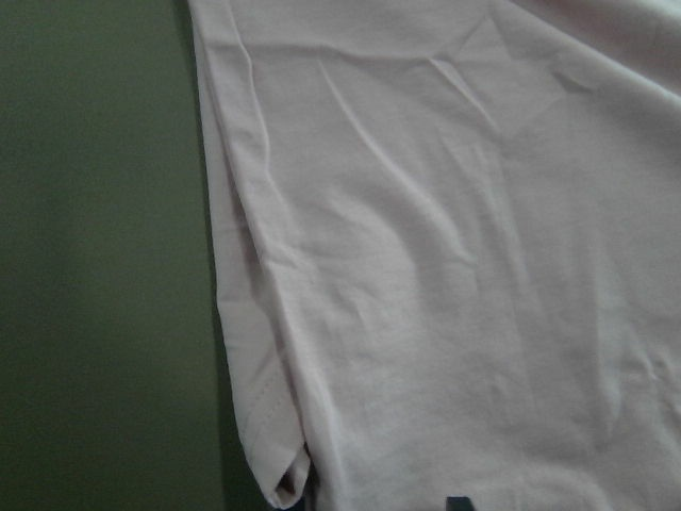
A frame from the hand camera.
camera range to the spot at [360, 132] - 18.2 centimetres
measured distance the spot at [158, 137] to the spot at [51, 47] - 5.2 centimetres
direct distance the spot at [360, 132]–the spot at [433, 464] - 11.9 centimetres
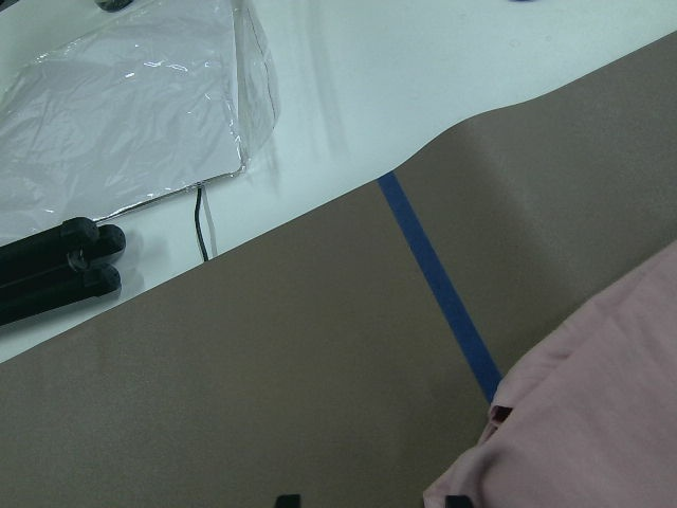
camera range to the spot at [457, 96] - 41.8 centimetres
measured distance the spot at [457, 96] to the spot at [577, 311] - 26.2 centimetres
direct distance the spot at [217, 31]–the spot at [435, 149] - 38.9 centimetres
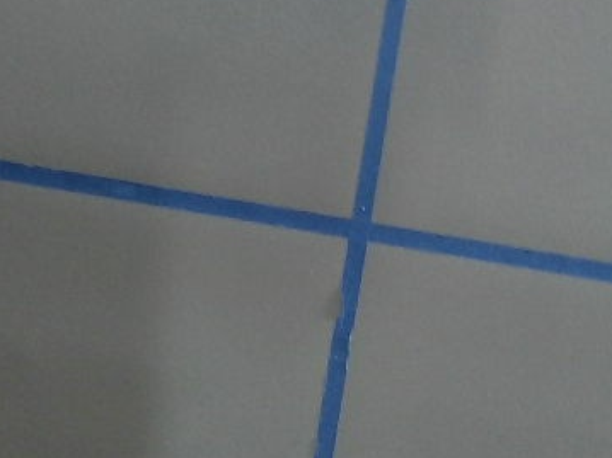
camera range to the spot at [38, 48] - 39.3 centimetres
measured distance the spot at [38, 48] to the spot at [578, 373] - 32.4 centimetres
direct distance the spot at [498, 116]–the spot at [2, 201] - 25.8 centimetres
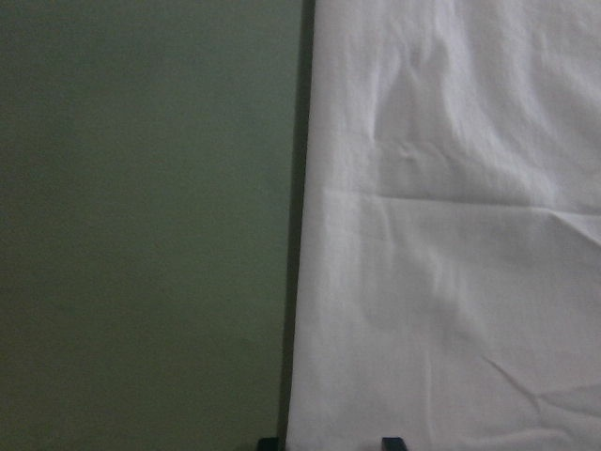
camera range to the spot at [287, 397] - 16.0 centimetres
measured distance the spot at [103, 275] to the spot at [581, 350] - 19.0 centimetres
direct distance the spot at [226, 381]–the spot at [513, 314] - 11.6 centimetres
